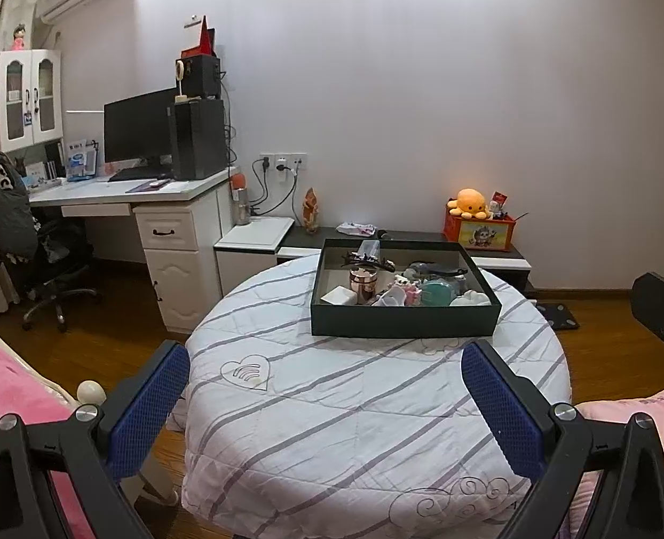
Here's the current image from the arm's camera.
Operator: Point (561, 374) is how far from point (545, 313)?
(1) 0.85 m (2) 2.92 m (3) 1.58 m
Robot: (3) 1.58 m
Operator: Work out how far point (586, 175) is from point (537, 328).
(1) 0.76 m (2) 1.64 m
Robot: (2) 1.64 m
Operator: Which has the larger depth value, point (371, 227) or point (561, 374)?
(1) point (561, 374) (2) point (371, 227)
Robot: (2) point (371, 227)
